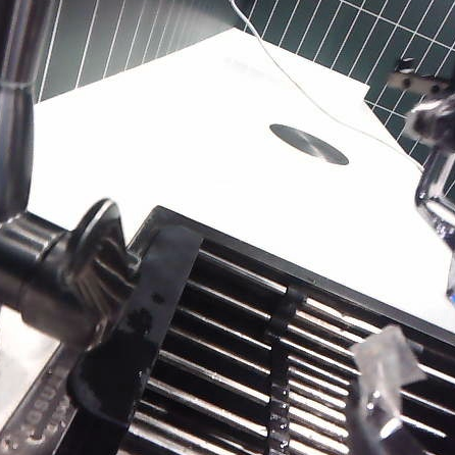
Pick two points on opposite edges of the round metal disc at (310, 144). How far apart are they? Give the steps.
True size ≈ 16.3 cm
Edges: (272, 125), (347, 163)
Size in pixels = √((347 - 272)² + (163 - 125)²) = 84 px
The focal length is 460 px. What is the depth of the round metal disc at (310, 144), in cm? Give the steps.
Distance = focal length × true size / size in pixels = 460 × 16.3 / 84 = 89.3 cm
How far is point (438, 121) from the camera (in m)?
0.19
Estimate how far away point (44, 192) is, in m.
0.38
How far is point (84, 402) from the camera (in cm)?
22.1
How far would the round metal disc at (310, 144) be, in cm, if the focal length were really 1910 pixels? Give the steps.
Distance = focal length × true size / size in pixels = 1910 × 16.3 / 84 = 370.6 cm
